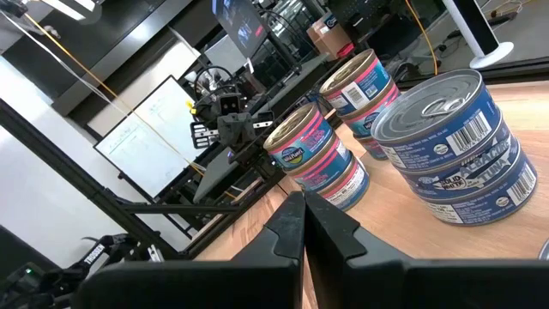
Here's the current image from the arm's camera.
1. Determine whether point (362, 174) is located at a distance greater than 80 centimetres from the camera. Yes or no?
no
2. Could you estimate how far point (174, 129) is from the camera? Use a full sentence.
Seen from the camera, point (174, 129) lies at a depth of 326 centimetres.
3. Is point (145, 137) set back farther from the camera than point (244, 27)? Yes or no?
yes
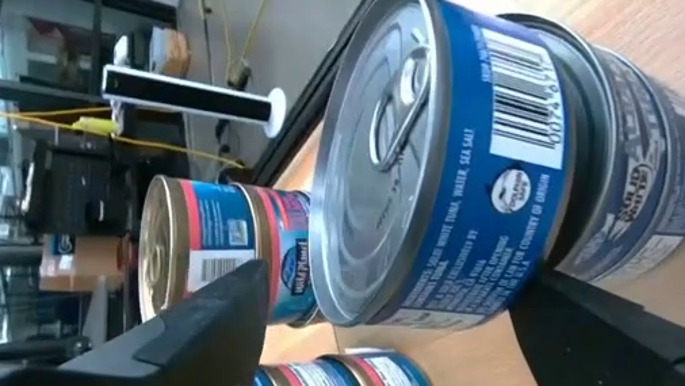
4. Determine whether point (64, 35) is located at a distance greater than 180 centimetres from the camera. Yes or no?
yes
5. Could you estimate how far point (3, 7) is from the camera? Use a full sentence.
Seen from the camera, point (3, 7) lies at a depth of 374 centimetres.
6. Is point (52, 84) set back farther from the camera than point (558, 86)? Yes or no?
yes
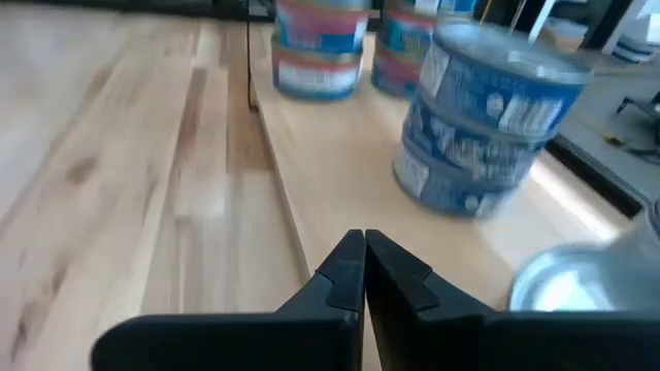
7. Determine whether point (339, 300) is located at a distance greater than 8.8 centimetres from the camera. Yes or no?
no
8. Could you estimate how far point (347, 204) is from the camera? Use a full sentence.
Seen from the camera, point (347, 204) lies at a depth of 21 centimetres.
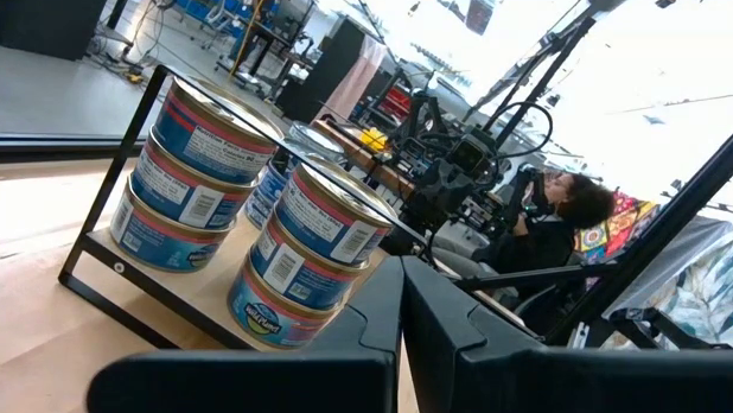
9. Determine whether point (129, 189) is located at a distance greater than 40 centimetres from the camera. Yes or no?
no
10. Could you estimate how far point (515, 32) is from the camera? Use a full sentence.
Seen from the camera, point (515, 32) lies at a depth of 422 centimetres.
